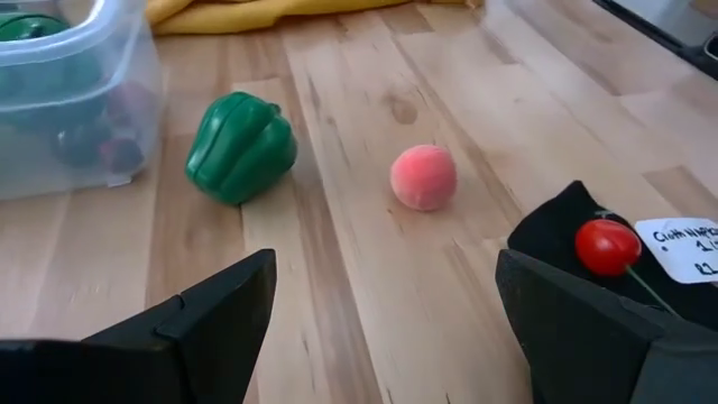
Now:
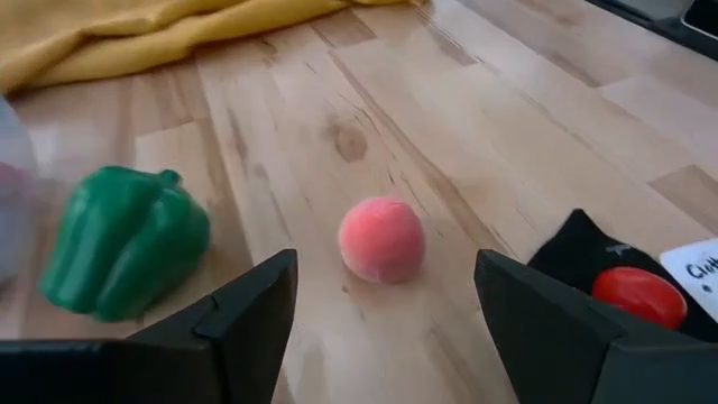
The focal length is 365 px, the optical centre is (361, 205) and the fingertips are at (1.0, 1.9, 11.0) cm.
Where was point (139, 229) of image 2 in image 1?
[254, 142]
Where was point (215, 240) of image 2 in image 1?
[294, 165]
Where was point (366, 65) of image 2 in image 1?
[423, 52]
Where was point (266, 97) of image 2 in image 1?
[337, 66]
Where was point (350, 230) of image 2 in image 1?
[402, 165]
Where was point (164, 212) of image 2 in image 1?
[271, 133]
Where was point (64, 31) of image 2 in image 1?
out of view
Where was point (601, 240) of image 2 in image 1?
[592, 206]
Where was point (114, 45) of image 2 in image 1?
[218, 8]
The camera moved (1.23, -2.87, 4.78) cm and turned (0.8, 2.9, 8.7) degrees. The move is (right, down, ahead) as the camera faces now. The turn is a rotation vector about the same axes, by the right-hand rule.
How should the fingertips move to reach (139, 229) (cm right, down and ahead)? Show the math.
Same point in image 1: (254, 142)
Lens distortion: small
Corrected for the turn = (254, 142) rotated by (-0.8, -2.9, -8.7) degrees = (226, 165)
Parallax in x = 226 - 139 = 87 px
Pixels from centre = 226 - 361 = -135 px
Depth = (focal length * move right - pixels from centre * move ahead) / parallax = (365 * 1.23 - (-135) * 4.78) / 87 = (448.95 - (-645.3)) / 87 = 1094.25 / 87 = 12.6 cm
Right of the camera = (x - centre x) * depth / focal length = (139 - 361) * 12.6 / 365 = -7.7 cm
Down from the camera = (y - centre y) * depth / focal length = (229 - 205) * 12.6 / 365 = 0.8 cm
From the fingertips = (right, down, depth) - fingertips = (-7.7, 0.8, 12.6) - (1.0, 1.9, 11.0) = (-8.7, -1.1, 1.6) cm
Between the fingers? no
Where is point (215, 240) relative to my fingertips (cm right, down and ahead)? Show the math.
Same point in image 1: (294, 165)
Lens distortion: small
Corrected for the turn = (294, 165) rotated by (-0.8, -2.9, -8.7) degrees = (270, 182)
Parallax in y = 182 - 240 = -58 px
Pixels from centre = 182 - 205 = -23 px
Depth = (focal length * move down - pixels from centre * move ahead) / parallax = (365 * (-2.87) - (-23) * 4.78) / (-58) = (-1047.55 - (-109.94)) / (-58) = -937.61 / (-58) = 16.2 cm
Right of the camera = (x - centre x) * depth / focal length = (215 - 361) * 16.2 / 365 = -6.5 cm
Down from the camera = (y - centre y) * depth / focal length = (240 - 205) * 16.2 / 365 = 1.6 cm
From the fingertips = (right, down, depth) - fingertips = (-6.5, 1.6, 16.2) - (1.0, 1.9, 11.0) = (-7.5, -0.3, 5.2) cm
Between the fingers? no
